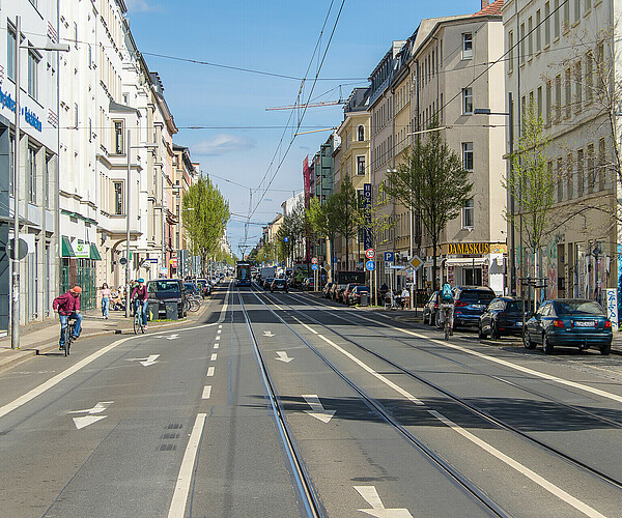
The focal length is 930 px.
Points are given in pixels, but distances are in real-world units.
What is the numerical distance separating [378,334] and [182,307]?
16.0 meters

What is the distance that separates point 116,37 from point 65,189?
22992 millimetres

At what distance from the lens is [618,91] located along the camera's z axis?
28.7 metres

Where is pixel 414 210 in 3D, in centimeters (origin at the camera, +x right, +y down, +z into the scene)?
(519, -243, 4691)

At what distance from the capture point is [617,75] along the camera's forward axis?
1400 inches

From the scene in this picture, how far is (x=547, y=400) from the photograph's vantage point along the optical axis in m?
14.4

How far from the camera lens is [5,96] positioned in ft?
97.2

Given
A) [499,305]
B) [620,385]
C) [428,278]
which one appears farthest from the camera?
[428,278]

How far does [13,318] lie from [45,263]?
44.1 feet

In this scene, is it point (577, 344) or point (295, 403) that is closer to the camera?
point (295, 403)

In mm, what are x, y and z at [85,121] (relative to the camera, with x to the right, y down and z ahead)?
(-11418, -6956, 47188)

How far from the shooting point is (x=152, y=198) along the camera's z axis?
251ft

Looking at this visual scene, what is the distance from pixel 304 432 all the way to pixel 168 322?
105ft

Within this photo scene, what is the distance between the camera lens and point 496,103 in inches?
2522

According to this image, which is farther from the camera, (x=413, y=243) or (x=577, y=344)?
(x=413, y=243)

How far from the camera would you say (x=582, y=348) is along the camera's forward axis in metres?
25.4

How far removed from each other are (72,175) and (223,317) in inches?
412

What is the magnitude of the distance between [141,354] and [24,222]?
8755 millimetres

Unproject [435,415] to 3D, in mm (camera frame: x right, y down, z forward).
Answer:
(1686, 2120, 12578)

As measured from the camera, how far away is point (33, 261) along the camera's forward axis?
35312mm

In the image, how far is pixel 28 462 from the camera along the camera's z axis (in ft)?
31.5

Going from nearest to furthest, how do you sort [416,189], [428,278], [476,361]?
[476,361] < [416,189] < [428,278]

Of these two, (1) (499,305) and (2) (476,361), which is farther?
(1) (499,305)
